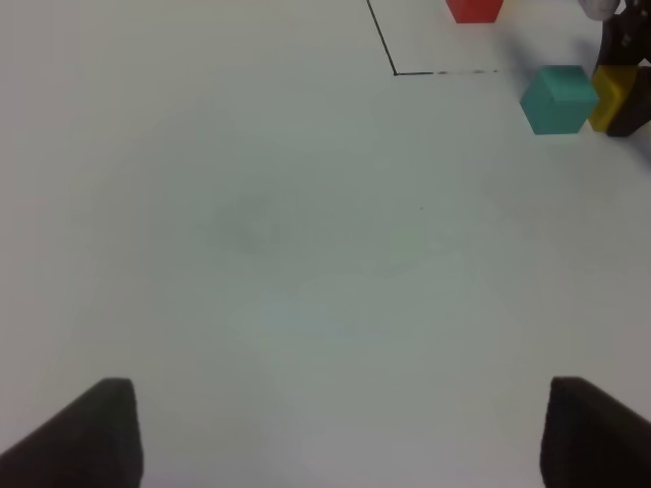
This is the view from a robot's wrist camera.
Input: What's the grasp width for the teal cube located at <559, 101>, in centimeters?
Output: 5.8 cm.
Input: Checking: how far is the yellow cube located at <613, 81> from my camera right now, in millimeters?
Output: 455 mm.
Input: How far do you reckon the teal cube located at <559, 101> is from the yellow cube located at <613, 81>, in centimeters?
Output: 5.0 cm.
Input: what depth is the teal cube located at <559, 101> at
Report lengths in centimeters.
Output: 44.0 cm.
